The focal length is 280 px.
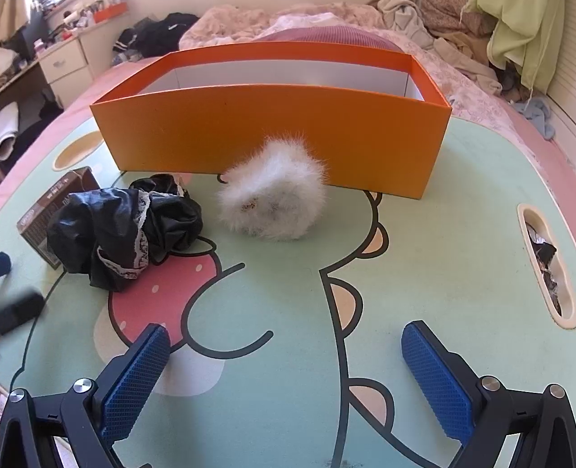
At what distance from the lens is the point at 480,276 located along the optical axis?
131 mm

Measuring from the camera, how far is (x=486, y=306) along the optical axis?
12.0 cm

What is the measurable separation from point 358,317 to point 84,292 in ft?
0.52

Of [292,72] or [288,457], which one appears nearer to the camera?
[288,457]

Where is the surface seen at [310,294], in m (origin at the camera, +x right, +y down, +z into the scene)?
(0.011, 0.029, 0.131)

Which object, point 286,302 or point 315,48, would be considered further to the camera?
point 315,48

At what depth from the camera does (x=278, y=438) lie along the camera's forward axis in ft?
0.29

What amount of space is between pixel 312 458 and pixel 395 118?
16.5cm

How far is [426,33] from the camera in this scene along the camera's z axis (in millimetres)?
742

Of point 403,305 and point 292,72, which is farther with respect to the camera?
point 292,72

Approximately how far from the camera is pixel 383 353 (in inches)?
4.35

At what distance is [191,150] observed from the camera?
180 mm

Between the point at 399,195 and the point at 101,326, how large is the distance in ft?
0.65

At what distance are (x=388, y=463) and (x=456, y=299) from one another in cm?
8.9

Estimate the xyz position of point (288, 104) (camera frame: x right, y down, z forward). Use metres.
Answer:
(0.000, -0.071, 0.139)

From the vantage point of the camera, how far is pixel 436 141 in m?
0.14

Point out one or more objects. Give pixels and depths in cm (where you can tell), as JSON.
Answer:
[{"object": "small brown carton", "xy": [55, 205], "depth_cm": 13.4}, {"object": "green cartoon table", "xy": [442, 255], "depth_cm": 14.2}, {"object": "orange box", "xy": [277, 132], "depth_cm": 15.6}, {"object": "white fluffy ball", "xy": [274, 193]}]

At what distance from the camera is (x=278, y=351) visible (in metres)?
0.11
